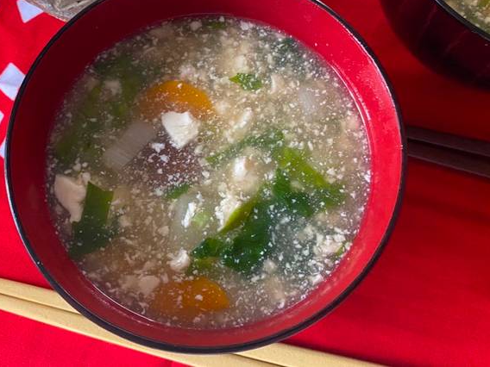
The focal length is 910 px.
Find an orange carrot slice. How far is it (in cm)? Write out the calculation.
Location: (190, 297)
Opposite edges: (153, 301), (226, 295)
Span in the image = sqrt((226 - 153)**2 + (301 - 295)**2) = 73 px
Real span ~ 2.2 cm
Distance from the camera = focal length * real span / span in the image = 910 * 2.2 / 73 = 27.4 cm
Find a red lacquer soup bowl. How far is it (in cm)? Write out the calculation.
Location: (172, 6)
Opposite edges: (6, 164), (399, 116)
Span in the image = sqrt((399 - 6)**2 + (164 - 116)**2) = 396 px
Real span ~ 12.4 cm
Distance from the camera = focal length * real span / span in the image = 910 * 12.4 / 396 = 28.5 cm
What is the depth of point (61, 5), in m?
0.310
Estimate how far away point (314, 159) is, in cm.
29.5
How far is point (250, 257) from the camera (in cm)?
28.4
